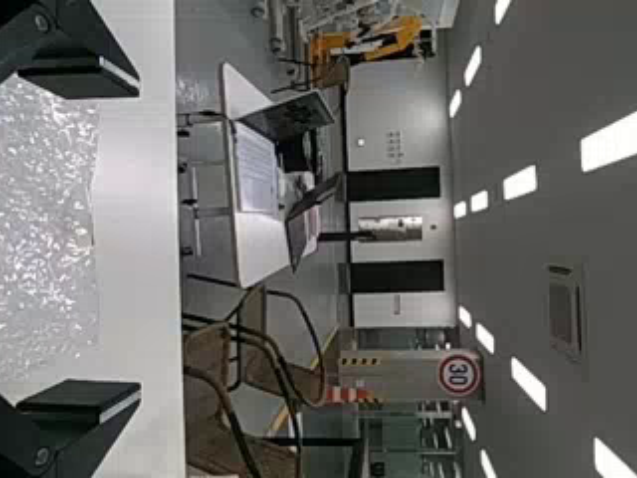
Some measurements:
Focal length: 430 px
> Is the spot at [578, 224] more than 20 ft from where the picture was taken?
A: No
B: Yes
A
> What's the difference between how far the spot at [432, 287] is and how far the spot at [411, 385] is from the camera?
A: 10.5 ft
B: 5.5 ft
B
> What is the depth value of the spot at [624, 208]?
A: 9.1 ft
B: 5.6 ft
A
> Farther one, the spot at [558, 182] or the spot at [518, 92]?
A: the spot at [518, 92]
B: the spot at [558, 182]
A
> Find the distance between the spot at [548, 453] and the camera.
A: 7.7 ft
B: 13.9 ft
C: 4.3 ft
B
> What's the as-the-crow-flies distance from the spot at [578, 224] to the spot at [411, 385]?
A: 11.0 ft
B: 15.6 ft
A
